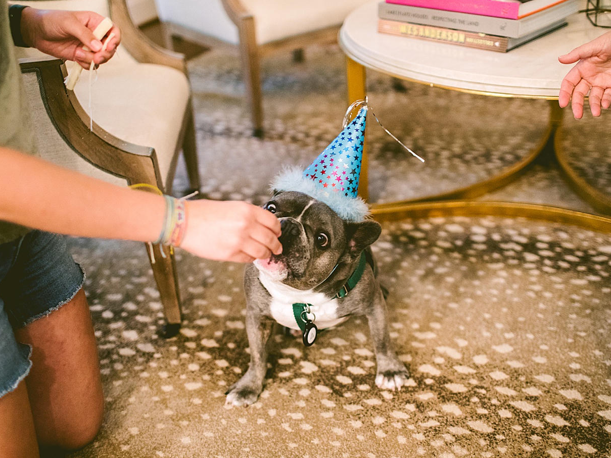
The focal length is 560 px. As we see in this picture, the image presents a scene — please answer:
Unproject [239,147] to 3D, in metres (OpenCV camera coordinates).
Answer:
(-0.31, -0.38, 2.60)

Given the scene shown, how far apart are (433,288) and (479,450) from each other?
574 mm

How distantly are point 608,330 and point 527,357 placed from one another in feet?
0.85

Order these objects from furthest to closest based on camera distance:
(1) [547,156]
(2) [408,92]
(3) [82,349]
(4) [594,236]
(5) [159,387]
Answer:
(2) [408,92], (1) [547,156], (4) [594,236], (5) [159,387], (3) [82,349]

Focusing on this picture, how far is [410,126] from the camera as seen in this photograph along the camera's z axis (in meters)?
2.67

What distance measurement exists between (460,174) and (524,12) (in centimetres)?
91

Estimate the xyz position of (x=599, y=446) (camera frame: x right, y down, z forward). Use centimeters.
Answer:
(63, 46, 118)

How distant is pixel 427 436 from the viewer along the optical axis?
123cm

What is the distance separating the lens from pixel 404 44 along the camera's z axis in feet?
5.12

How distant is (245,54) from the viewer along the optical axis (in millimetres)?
2513

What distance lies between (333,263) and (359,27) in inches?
37.3

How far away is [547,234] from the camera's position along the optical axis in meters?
1.90

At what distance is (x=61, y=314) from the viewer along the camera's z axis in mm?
1135

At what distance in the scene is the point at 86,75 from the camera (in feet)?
5.67

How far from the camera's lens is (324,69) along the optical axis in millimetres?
3455

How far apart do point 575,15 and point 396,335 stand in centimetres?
114

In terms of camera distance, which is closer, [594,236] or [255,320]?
[255,320]

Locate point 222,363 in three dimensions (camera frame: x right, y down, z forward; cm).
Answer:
(-22, 35, 147)

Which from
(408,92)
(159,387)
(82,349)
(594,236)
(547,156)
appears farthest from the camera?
(408,92)

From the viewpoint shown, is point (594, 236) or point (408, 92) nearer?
point (594, 236)

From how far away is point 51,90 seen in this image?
1.23 meters

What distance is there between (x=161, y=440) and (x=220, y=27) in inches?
75.4

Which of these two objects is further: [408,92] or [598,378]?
[408,92]
